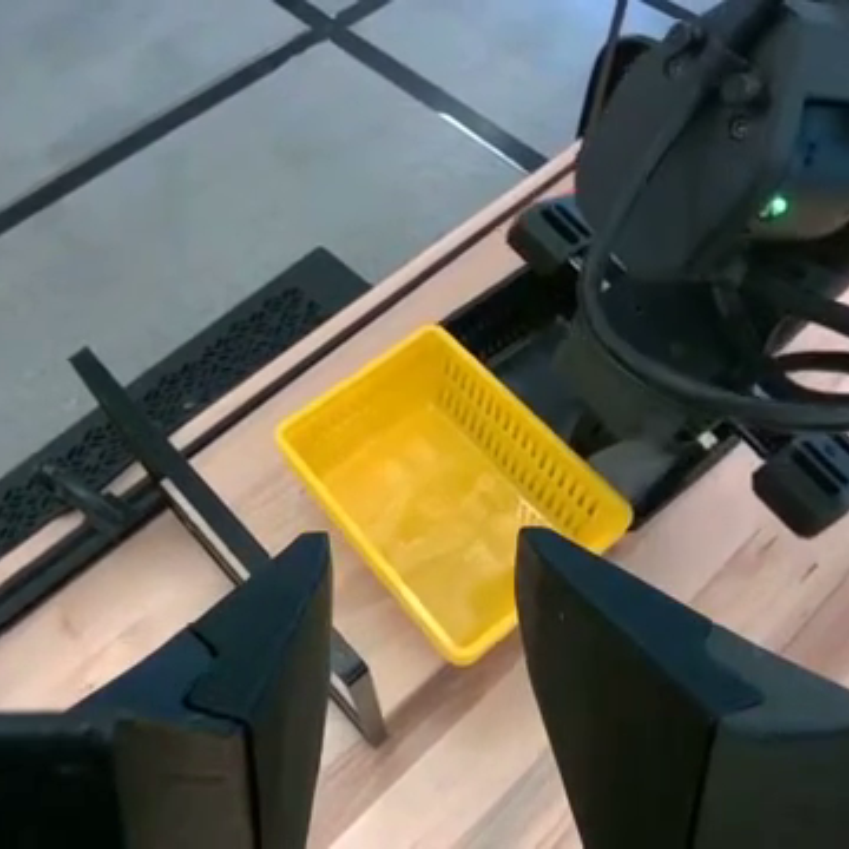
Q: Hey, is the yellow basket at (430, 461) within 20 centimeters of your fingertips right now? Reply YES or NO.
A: NO.
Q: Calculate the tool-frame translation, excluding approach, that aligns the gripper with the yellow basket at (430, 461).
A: Right by 3.6 centimeters, down by 11.8 centimeters.
